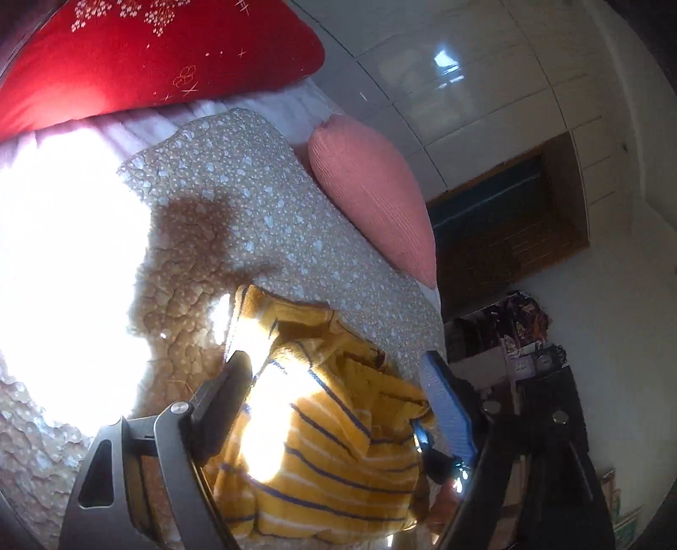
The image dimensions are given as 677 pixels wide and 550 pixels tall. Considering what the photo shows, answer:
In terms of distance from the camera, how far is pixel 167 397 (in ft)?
0.50

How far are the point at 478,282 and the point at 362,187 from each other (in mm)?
2596

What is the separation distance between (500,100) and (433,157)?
757mm

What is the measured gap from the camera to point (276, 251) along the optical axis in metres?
0.32

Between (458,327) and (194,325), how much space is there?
2521mm

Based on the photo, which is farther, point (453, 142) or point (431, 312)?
point (453, 142)

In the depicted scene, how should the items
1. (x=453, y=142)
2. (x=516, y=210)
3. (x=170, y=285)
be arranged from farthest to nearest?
(x=516, y=210) → (x=453, y=142) → (x=170, y=285)

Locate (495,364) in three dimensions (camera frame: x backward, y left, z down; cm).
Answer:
(-160.6, -118.6, 59.8)

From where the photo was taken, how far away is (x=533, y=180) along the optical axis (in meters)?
2.31

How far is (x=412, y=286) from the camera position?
0.70m

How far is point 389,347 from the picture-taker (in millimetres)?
464

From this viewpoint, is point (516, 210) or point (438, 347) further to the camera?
point (516, 210)

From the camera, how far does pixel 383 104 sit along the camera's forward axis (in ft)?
5.03

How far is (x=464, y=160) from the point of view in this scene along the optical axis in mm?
1738

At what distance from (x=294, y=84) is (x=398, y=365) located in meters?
0.91

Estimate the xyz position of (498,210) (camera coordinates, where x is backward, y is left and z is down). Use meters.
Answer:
(-2.728, -2.055, -0.909)

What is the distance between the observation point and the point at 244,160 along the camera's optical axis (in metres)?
0.32
